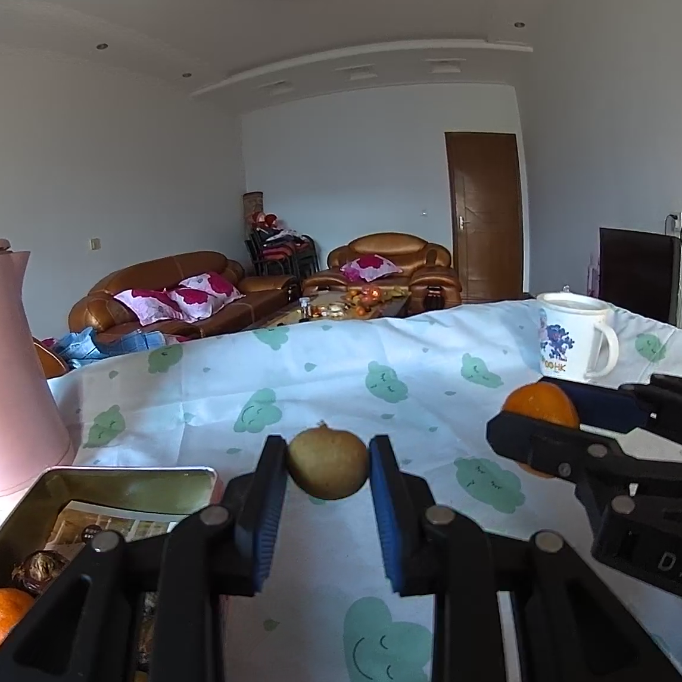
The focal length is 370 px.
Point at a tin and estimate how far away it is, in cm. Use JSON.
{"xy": [58, 483], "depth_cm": 20.9}
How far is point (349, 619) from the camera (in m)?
0.15
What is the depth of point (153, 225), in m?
3.00
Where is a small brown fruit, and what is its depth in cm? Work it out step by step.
Position in the image: (326, 463)
Endpoints: (328, 426), (328, 500)
Span in the image = 500 - 426 = 74 px
Physical span ~ 2.3 cm
Distance from the camera = focal length * physical span / span in the image = 370 * 2.3 / 74 = 11.5 cm
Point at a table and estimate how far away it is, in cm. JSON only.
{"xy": [398, 375], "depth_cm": 42.4}
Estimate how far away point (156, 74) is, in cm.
252.4
